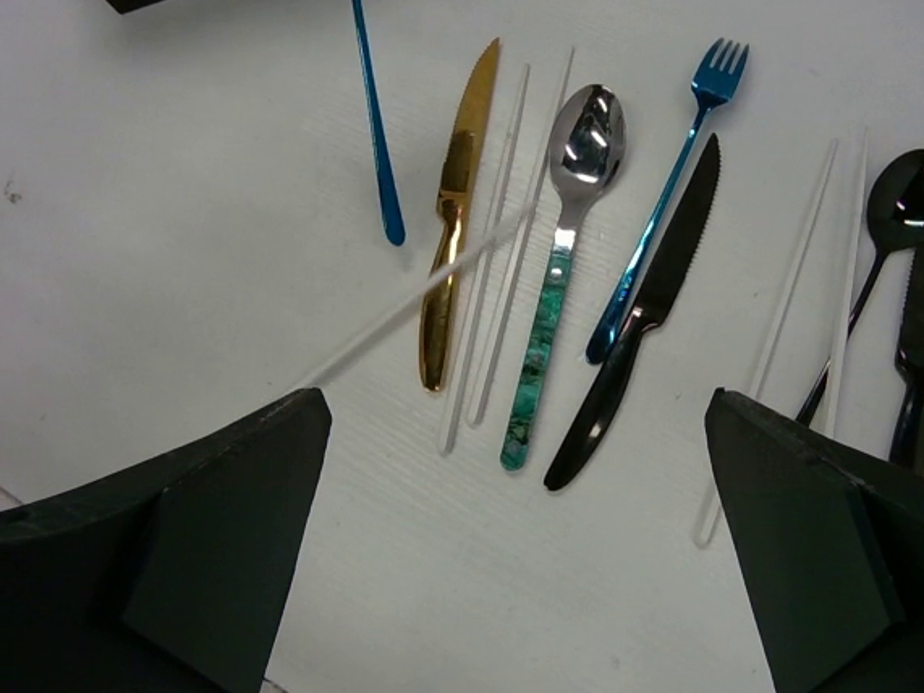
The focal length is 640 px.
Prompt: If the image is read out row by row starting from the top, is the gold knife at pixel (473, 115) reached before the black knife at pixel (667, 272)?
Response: Yes

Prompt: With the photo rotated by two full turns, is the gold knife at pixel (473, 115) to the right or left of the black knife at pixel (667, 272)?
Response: Left

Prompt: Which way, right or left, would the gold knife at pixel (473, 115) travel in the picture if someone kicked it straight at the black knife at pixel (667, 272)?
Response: Right

